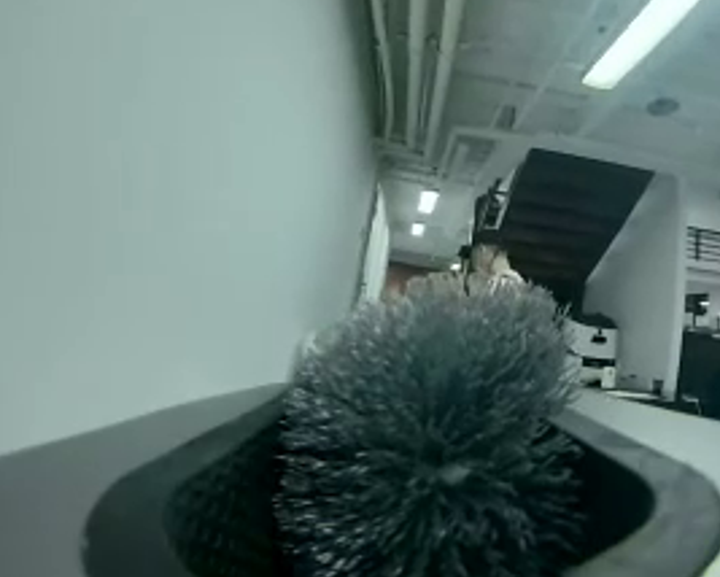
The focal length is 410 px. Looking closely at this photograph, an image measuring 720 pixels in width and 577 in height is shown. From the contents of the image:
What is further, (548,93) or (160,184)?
(548,93)

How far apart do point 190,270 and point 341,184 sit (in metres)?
1.554

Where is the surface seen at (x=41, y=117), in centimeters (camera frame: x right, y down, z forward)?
(-38.5, -18.0, 39.6)

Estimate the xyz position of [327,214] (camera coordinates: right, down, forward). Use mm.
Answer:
(-172, -380, 2105)

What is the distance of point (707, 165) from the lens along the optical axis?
8.529 feet

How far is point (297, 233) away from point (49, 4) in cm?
130.5

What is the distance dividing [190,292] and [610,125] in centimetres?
315.3

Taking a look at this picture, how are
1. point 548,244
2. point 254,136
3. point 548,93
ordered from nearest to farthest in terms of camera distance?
1. point 254,136
2. point 548,93
3. point 548,244

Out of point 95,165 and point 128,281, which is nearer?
point 95,165

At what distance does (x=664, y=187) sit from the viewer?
296.5cm

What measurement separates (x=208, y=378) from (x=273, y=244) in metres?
0.504

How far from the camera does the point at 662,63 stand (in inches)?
62.90

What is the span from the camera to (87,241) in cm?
54.0

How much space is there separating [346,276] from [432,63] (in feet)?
5.552

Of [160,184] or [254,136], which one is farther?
[254,136]

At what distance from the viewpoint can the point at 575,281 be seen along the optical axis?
4.479 metres

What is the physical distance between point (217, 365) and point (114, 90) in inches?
30.20

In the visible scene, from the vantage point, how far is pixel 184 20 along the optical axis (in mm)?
593

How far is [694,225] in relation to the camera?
336.0 cm

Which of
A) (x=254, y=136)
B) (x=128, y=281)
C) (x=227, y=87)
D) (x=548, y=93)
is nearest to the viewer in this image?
(x=128, y=281)

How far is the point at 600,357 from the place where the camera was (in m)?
3.471

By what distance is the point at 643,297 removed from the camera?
3.233 metres

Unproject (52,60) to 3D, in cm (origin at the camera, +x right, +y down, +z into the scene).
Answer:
(-37.7, -24.6, 37.9)
